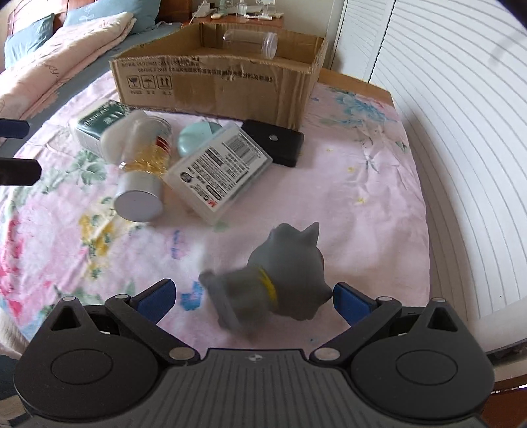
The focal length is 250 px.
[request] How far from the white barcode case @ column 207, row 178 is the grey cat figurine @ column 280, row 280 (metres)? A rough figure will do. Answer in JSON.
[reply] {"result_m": 0.11}
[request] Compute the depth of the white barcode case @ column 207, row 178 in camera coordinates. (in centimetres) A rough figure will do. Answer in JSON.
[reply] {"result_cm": 19}
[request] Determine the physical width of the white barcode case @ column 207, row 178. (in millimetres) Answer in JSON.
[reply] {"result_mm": 49}
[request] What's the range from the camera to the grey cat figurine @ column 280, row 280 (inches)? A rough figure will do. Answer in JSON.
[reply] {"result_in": 5}
